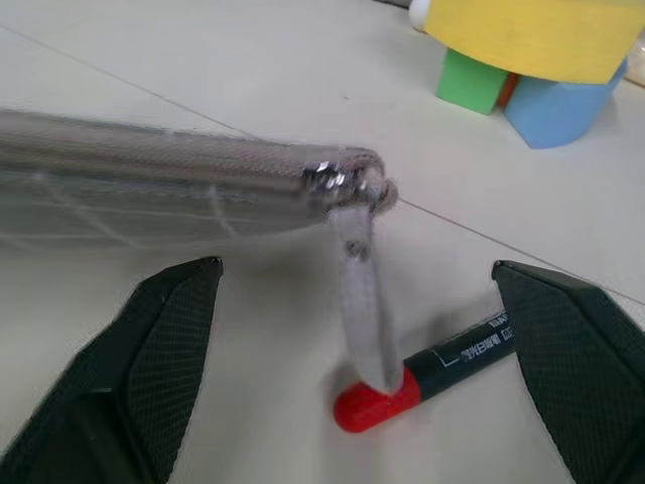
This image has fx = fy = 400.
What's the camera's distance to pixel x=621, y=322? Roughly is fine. Roughly 7 centimetres
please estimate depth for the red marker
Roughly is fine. Roughly 16 centimetres
